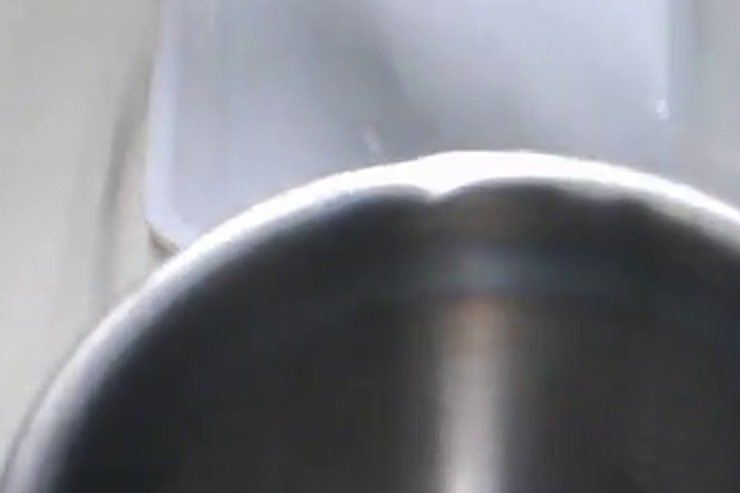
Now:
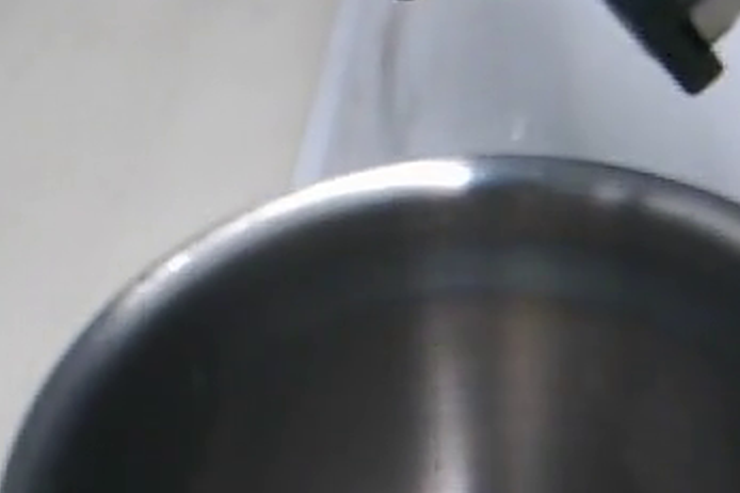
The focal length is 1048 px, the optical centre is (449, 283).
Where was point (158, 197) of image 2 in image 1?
[28, 225]
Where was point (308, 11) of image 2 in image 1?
[133, 42]
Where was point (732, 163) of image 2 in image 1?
[530, 88]
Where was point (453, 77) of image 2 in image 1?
[276, 70]
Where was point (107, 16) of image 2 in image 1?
out of view
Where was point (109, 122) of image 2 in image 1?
out of view
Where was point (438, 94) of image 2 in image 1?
[265, 87]
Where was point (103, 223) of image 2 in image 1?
out of view
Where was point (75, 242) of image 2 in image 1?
out of view
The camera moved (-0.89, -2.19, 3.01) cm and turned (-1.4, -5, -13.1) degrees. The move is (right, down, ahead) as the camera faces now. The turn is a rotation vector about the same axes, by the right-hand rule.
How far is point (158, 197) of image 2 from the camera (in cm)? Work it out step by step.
Same point in image 1: (28, 225)
Lens distortion: small
Corrected for the turn = (28, 225) rotated by (1.4, 5, 13.1) degrees = (155, 120)
Shift in y = 120 − 197 = -77 px
Pixels from centre = 120 − 283 = -163 px
Depth = (focal length × move down − pixels from centre × move ahead) ÷ shift = (1048 × (-2.19) − (-163) × 3.01) ÷ (-77) = (-2295.12 − (-490.63)) ÷ (-77) = -1804.49 ÷ (-77) = 23.4 cm
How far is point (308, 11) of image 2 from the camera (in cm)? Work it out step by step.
Same point in image 1: (133, 42)
Lens distortion: small
Corrected for the turn = (133, 42) rotated by (1.4, 5, 13.1) degrees = (292, -34)
Shift in y = -34 − 11 = -45 px
Pixels from centre = -34 − 283 = -317 px
Depth = (focal length × move down − pixels from centre × move ahead) ÷ shift = (1048 × (-2.19) − (-317) × 3.01) ÷ (-45) = (-2295.12 − (-954.17)) ÷ (-45) = -1340.95 ÷ (-45) = 29.8 cm
